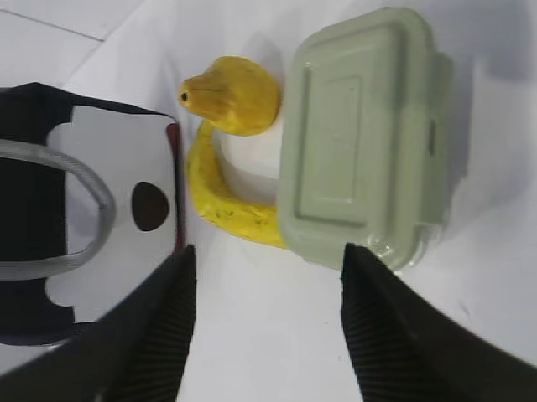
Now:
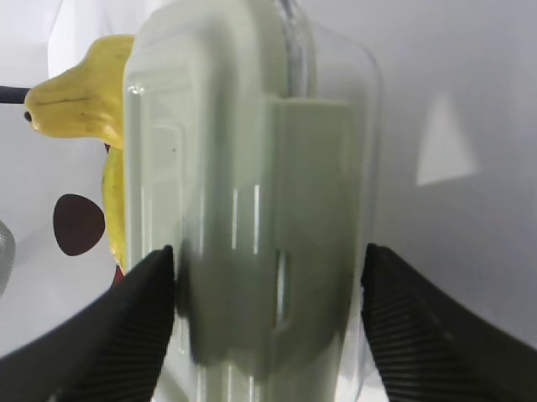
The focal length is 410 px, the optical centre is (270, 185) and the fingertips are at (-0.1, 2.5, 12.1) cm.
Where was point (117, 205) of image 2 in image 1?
[205, 180]
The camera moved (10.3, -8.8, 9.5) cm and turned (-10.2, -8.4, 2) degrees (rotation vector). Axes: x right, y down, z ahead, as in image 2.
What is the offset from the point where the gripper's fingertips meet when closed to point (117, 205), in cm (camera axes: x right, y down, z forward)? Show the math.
In image 1: (205, 180)
Lens distortion: small
With the camera's turn undone = (205, 180) rotated by (10.2, 8.4, -2) degrees = (264, 108)
Disparity in x = 264 - 117 = 147 px
Pixels from centre = 264 - 270 = -6 px
Depth = (focal length · move right - pixels from centre · move ahead) / disparity = (410 · 10.3 - (-6) · 9.5) / 147 = (4223 - (-57)) / 147 = 4280 / 147 = 29.1 cm
Right of the camera = (x - centre x) · depth / focal length = (117 - 270) · 29.1 / 410 = -10.9 cm
Down from the camera = (y - centre y) · depth / focal length = (205 - 185) · 29.1 / 410 = 1.4 cm
From the fingertips = (right, down, depth) - fingertips = (-10.9, 1.4, 29.1) - (-0.1, 2.5, 12.1) = (-10.8, -1.1, 17.0) cm
Between the fingers? no
